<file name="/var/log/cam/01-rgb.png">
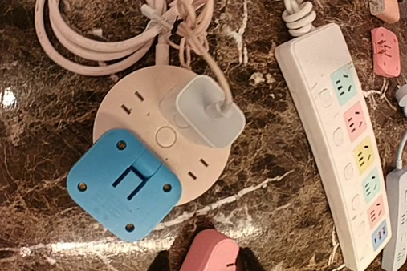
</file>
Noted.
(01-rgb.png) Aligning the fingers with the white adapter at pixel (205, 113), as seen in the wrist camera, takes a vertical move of 25 mm up.
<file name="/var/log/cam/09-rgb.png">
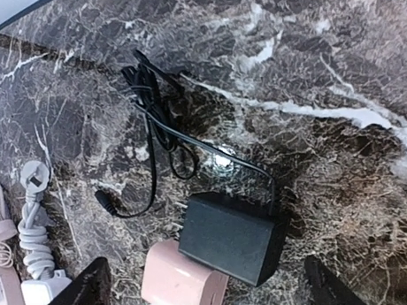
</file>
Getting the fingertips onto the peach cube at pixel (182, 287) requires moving 13 mm to the left, 56 mm down and 30 mm forward.
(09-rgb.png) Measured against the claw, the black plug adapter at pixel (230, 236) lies right.
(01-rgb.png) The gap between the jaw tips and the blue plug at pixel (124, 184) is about 84 mm.
